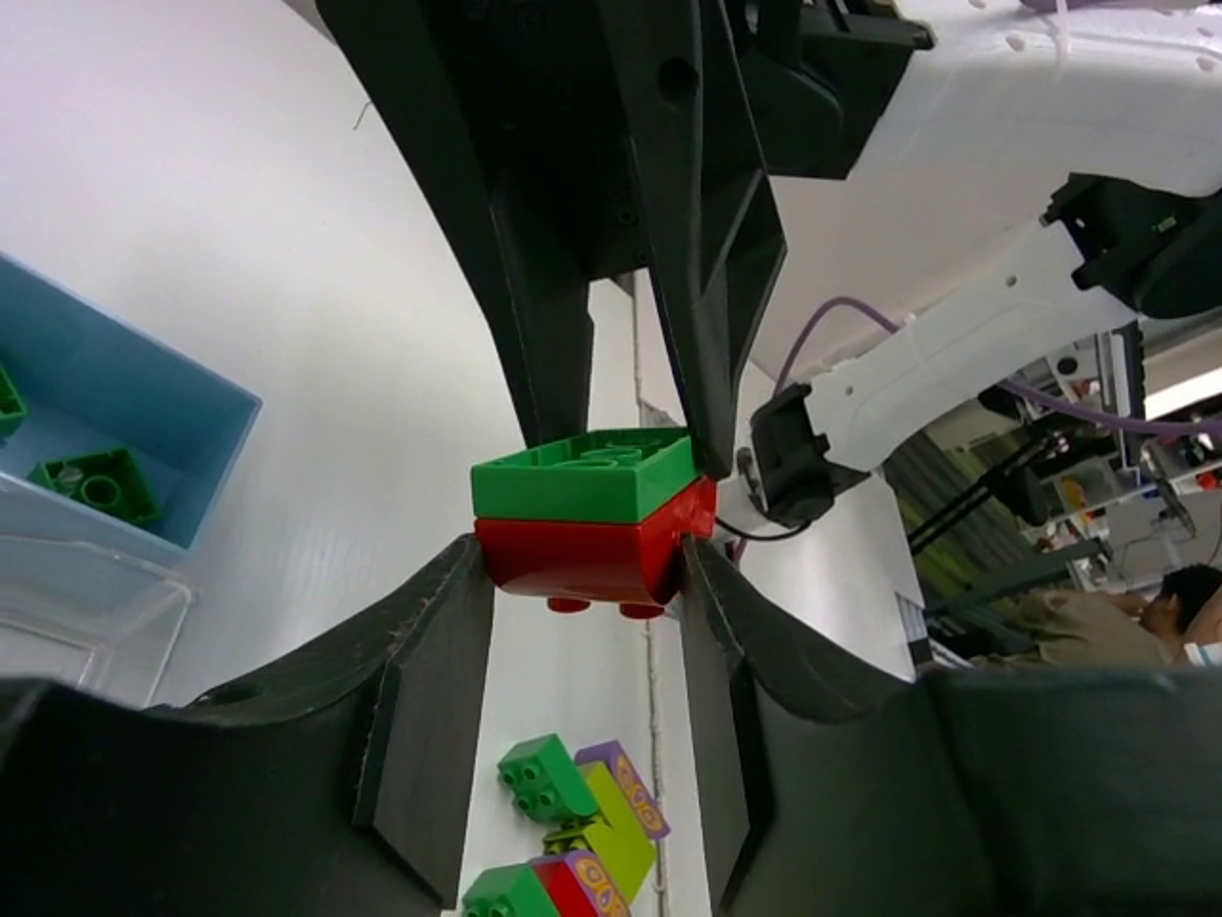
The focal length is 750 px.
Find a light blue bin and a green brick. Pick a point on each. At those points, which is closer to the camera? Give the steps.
Light blue bin: pixel (100, 386), depth: about 29.1 cm
Green brick: pixel (541, 774), depth: about 38.6 cm
Compare the depths: 29.1 < 38.6
Closer: light blue bin
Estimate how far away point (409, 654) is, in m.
0.088
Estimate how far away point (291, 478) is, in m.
0.376
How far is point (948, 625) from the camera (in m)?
3.036
